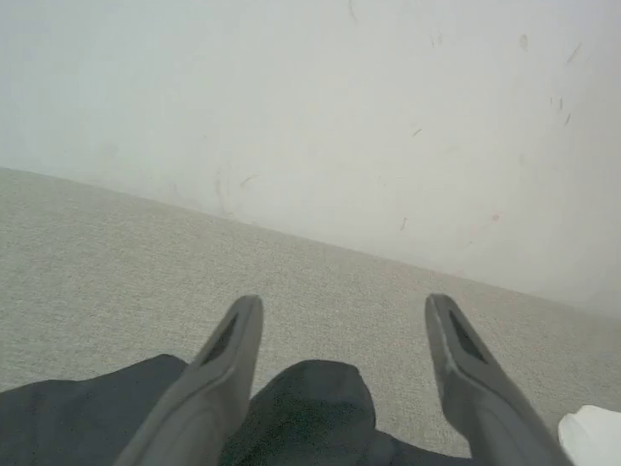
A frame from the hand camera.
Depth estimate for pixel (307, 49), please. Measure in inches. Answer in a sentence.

Pixel (307, 49) has a depth from the camera of 19.4 in.

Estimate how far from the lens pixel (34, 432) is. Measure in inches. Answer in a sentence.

The distance between the lens and pixel (34, 432) is 7.9 in.

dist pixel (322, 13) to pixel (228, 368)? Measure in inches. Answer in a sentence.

As the crow flies, pixel (322, 13) to pixel (228, 368) is 18.8 in.

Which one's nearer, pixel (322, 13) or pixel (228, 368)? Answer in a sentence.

In the comparison between pixel (322, 13) and pixel (228, 368), the closer to the camera is pixel (228, 368).

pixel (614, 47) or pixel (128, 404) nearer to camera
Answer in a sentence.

Between pixel (614, 47) and pixel (128, 404), the one closer to the camera is pixel (128, 404).

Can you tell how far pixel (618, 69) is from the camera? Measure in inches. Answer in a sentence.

The depth of pixel (618, 69) is 18.4 in.

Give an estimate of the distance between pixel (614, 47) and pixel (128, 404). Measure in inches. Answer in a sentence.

The distance of pixel (614, 47) from pixel (128, 404) is about 23.5 in.

